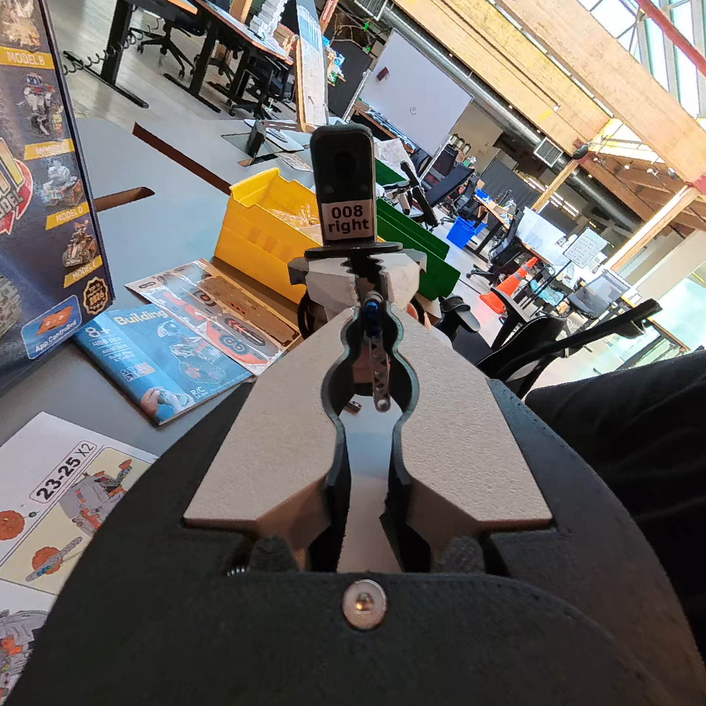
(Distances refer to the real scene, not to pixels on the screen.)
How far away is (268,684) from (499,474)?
48 mm

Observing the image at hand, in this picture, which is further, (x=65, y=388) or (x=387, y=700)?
(x=65, y=388)

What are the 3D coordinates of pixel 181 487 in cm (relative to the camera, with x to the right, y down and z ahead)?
(-3.2, 2.5, 7.3)

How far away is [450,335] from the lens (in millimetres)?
1148

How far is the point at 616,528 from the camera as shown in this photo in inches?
2.38

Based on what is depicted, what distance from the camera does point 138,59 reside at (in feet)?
11.958

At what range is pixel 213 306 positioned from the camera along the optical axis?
1.482 ft

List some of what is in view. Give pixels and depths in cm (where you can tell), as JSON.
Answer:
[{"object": "beam", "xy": [378, 366], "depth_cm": 14.9}, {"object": "green bin", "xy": [412, 236]}, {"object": "sticker sheet", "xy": [219, 308], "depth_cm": 45.6}, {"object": "grey table", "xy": [162, 226], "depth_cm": 51.8}, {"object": "yellow bin", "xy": [258, 231], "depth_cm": 50.1}, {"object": "blue pin", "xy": [369, 313]}]

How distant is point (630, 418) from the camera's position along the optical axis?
34.2 cm

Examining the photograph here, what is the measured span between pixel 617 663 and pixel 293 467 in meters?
0.055

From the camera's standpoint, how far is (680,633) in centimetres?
4.9

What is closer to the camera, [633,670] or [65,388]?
[633,670]

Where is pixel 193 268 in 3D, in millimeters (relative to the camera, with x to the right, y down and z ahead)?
(-200, -109, 488)

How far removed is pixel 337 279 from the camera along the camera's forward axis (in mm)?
182

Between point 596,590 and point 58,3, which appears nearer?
point 596,590

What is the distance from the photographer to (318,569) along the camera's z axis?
293 mm

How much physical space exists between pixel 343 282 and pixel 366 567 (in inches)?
10.12

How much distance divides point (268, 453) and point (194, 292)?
42.2 cm
